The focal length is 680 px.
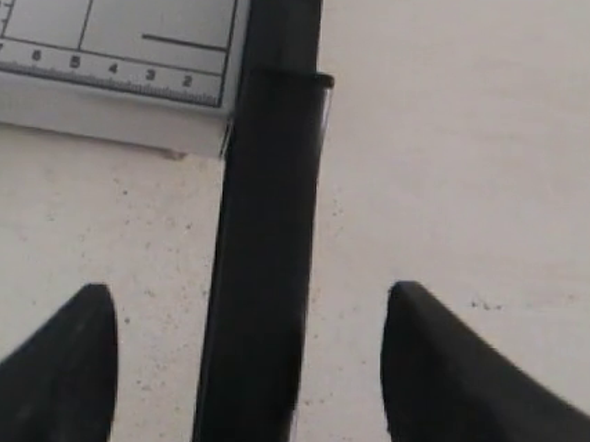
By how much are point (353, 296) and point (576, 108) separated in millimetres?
111

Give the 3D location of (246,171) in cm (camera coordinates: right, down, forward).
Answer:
(-1.0, -1.0, 14.2)

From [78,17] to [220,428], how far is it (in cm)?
11.8

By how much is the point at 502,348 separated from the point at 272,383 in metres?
0.11

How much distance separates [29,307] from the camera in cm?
19.5

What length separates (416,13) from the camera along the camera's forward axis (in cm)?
25.1

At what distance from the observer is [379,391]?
0.21 metres

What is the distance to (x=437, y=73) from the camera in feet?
0.80

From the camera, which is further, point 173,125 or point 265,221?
point 173,125

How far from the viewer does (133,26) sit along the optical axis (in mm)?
184

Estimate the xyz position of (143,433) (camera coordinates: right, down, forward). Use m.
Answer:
(-0.041, 0.057, 0.191)

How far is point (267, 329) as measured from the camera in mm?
132

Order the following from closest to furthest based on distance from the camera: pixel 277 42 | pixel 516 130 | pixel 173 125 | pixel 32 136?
pixel 277 42, pixel 173 125, pixel 32 136, pixel 516 130

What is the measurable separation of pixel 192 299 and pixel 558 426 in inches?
5.45

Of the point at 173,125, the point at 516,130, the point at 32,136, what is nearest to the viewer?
the point at 173,125

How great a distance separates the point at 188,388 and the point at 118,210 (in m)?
0.06

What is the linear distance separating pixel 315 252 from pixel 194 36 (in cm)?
7.6

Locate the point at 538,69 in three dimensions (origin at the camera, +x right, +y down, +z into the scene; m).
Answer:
(0.089, -0.056, 0.252)

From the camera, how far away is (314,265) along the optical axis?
0.702 ft

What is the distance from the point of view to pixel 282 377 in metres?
0.13

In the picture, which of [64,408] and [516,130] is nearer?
[64,408]

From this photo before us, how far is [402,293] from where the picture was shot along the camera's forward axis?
4.45 inches

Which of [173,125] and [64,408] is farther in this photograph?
[173,125]
